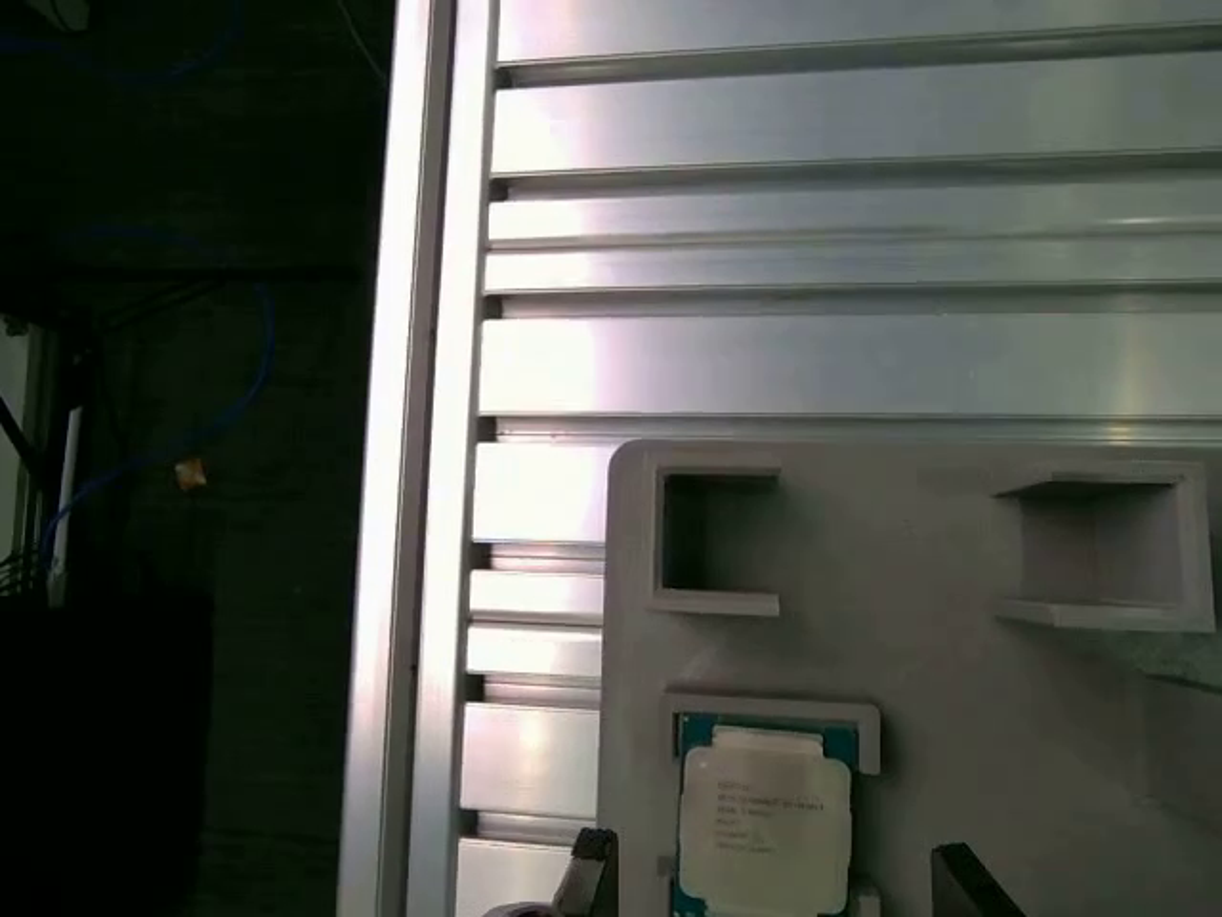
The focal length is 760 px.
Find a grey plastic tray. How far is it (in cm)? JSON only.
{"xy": [783, 572], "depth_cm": 22.0}
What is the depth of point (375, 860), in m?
0.222
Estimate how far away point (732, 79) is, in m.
0.237
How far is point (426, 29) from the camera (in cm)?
25.2
